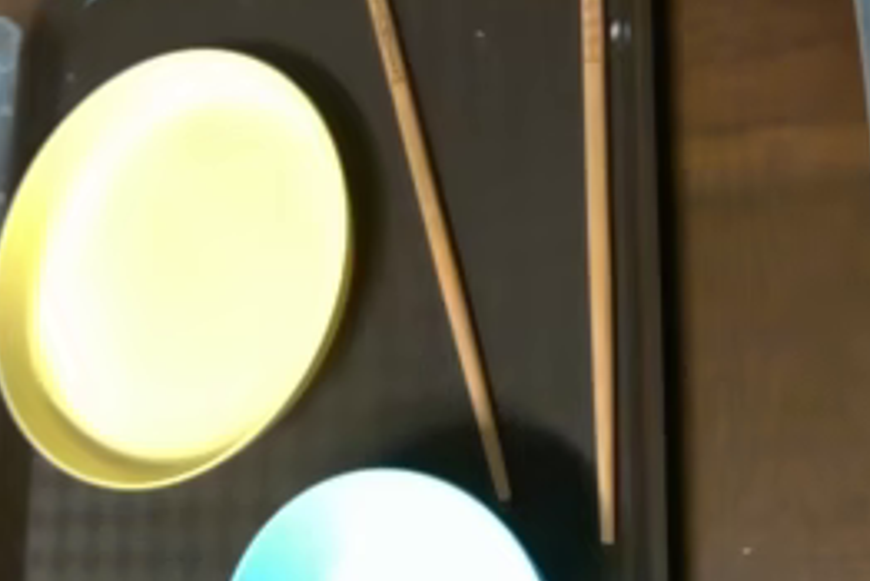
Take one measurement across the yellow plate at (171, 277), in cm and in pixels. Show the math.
Actual size ≈ 18.0 cm
Opposite edges: (169, 54), (169, 483)
Size in the image = 483 - 54 = 429 px
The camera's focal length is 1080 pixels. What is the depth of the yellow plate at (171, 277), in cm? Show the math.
Depth = focal length · actual size / size in the image = 1080 · 18.0 / 429 = 45.3 cm
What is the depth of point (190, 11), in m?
0.474
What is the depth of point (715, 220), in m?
0.352
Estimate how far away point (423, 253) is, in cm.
40.1
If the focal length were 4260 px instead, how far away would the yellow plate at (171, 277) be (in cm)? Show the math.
Depth = focal length · actual size / size in the image = 4260 · 18.0 / 429 = 178.7 cm
